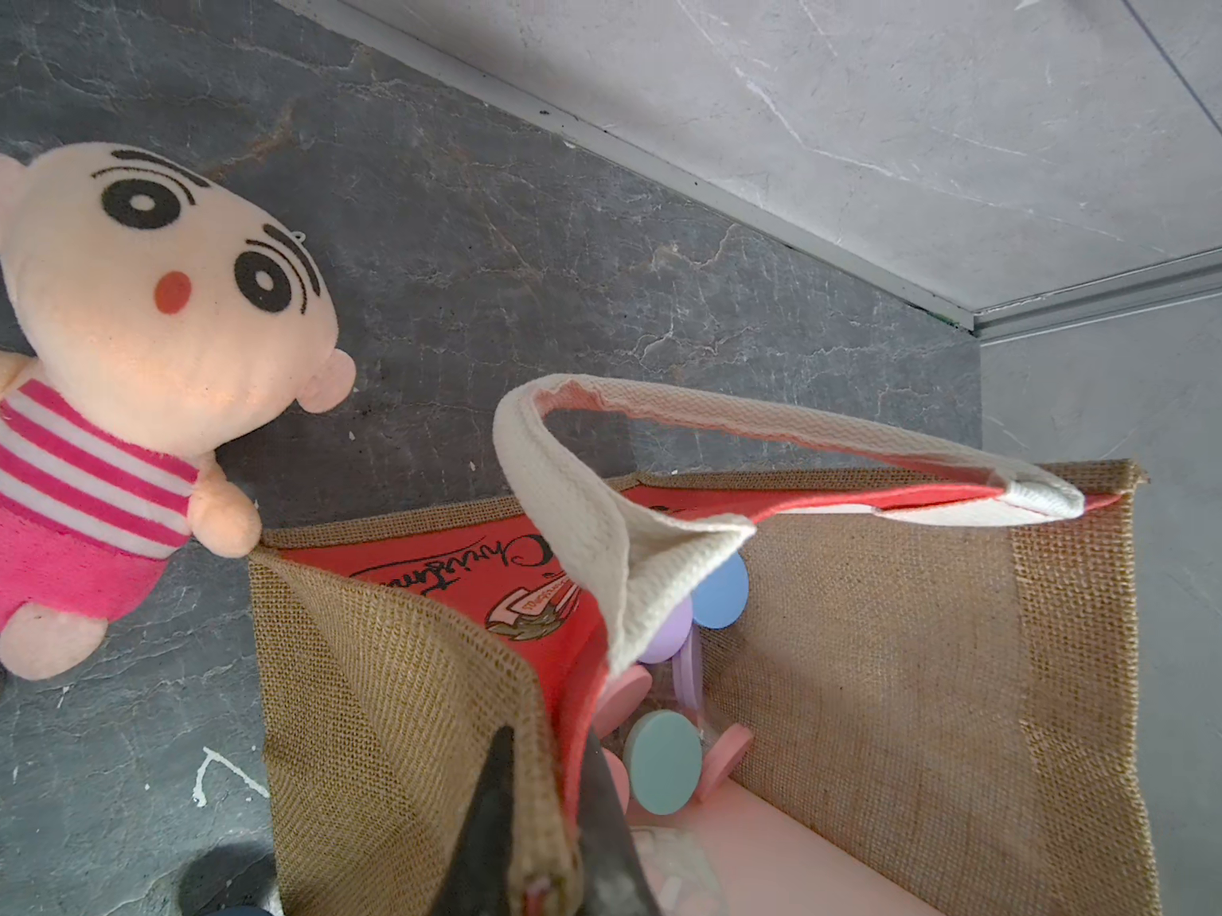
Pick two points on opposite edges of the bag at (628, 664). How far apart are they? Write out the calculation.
Real span ≈ 31.1 cm
Endpoints: (260, 663), (1135, 666)
Span in the image = √((1135 − 260)² + (666 − 663)²) = 875 px
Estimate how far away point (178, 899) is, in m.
0.249
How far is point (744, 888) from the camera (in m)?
0.226
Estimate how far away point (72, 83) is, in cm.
24.7
